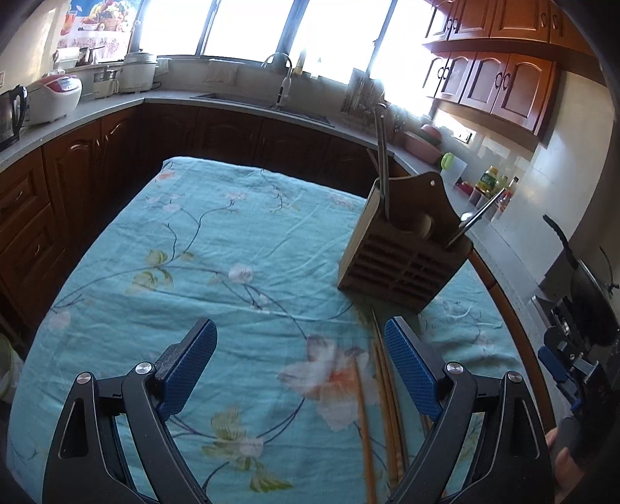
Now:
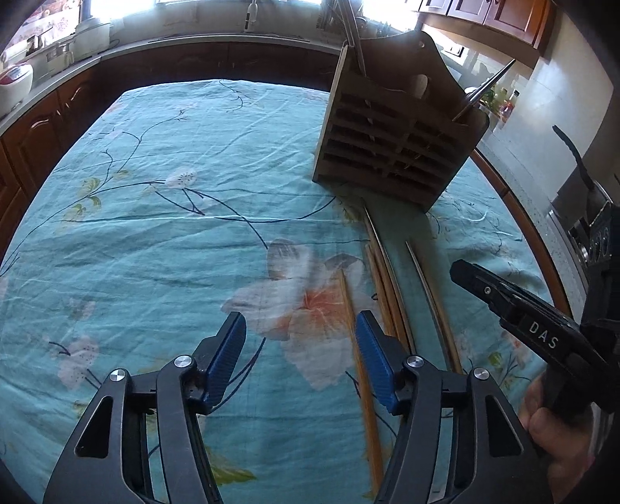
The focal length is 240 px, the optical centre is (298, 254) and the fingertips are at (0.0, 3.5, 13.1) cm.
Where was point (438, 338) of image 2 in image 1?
[419, 416]
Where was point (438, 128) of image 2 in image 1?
[434, 257]
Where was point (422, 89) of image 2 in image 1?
[427, 229]
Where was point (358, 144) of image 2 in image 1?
[374, 267]
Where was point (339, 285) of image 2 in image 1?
[352, 368]
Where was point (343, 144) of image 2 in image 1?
[363, 267]
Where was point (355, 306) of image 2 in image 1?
[362, 381]
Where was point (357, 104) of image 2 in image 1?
[378, 241]
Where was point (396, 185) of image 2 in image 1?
[397, 296]
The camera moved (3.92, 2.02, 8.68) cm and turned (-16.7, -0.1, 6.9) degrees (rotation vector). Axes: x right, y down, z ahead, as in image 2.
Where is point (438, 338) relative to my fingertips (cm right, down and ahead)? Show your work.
Same point in image 1: (419, 416)
Lens distortion: too large to triangulate
Estimated depth ≈ 15.9 cm
Right of the camera ≈ 11.2 cm
Down from the camera ≈ 6.8 cm
Offset = (right, down, depth) − fingertips = (11.2, 6.8, 15.9) − (0.0, 3.5, 13.1) = (11.2, 3.3, 2.8) cm
Between the fingers? no
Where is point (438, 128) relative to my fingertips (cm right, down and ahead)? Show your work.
Same point in image 1: (434, 257)
Lens distortion: too large to triangulate
Estimated depth ≈ 16.3 cm
Right of the camera ≈ 12.4 cm
Down from the camera ≈ -11.1 cm
Offset = (right, down, depth) − fingertips = (12.4, -11.1, 16.3) − (0.0, 3.5, 13.1) = (12.4, -14.6, 3.2) cm
Between the fingers? no
